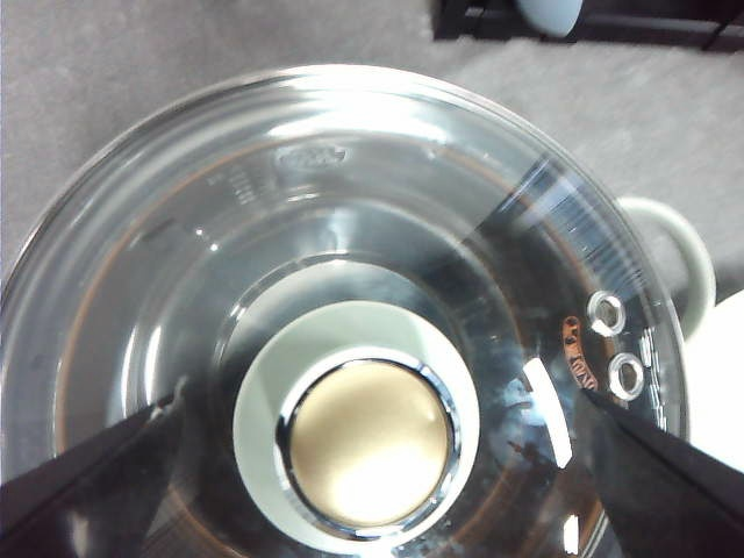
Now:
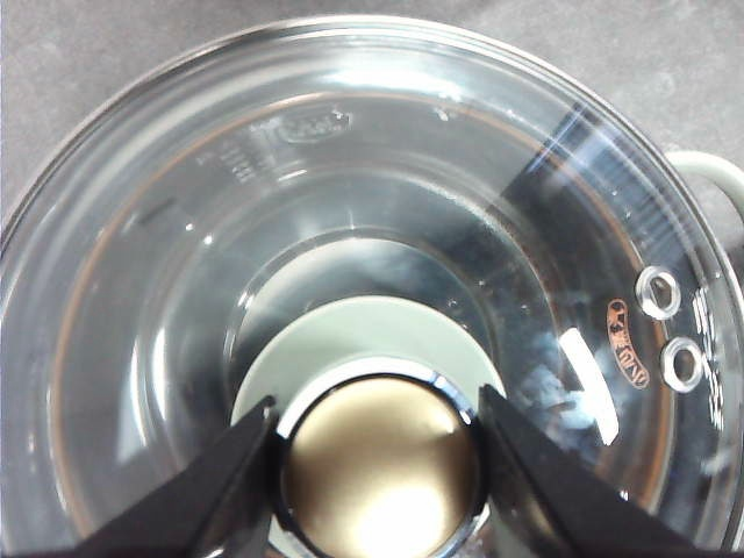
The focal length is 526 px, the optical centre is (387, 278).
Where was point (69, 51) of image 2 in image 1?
[80, 76]
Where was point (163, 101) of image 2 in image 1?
[187, 126]
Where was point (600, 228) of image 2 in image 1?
[561, 259]
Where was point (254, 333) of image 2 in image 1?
[244, 343]
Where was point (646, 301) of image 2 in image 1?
[597, 320]
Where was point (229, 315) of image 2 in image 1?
[221, 325]
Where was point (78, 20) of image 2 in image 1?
[92, 48]
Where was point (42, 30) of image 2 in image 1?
[56, 55]
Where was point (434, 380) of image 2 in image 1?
[420, 369]
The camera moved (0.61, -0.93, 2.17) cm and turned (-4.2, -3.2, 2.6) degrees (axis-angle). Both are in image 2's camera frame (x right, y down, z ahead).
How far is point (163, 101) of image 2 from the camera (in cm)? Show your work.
Same point in image 1: (187, 126)
Lens distortion: small
Corrected for the turn = (187, 126) rotated by (4.2, 3.2, -2.6) degrees = (208, 95)
Parallax in x = 208 - 163 = 45 px
Pixels from centre = 208 - 387 = -179 px
Depth = (focal length × move right - pixels from centre × move ahead) / parallax = (526 × 0.61 - (-179) × 2.17) / 45 = (320.86 - (-388.43)) / 45 = 709.29 / 45 = 15.8 cm
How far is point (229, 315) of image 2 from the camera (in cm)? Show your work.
Same point in image 1: (221, 325)
Lens distortion: small
Corrected for the turn = (221, 325) rotated by (4.2, 3.2, -2.6) degrees = (255, 293)
Parallax in x = 255 - 229 = 26 px
Pixels from centre = 255 - 387 = -132 px
Depth = (focal length × move right - pixels from centre × move ahead) / parallax = (526 × 0.61 - (-132) × 2.17) / 26 = (320.86 - (-286.44)) / 26 = 607.3 / 26 = 23.4 cm
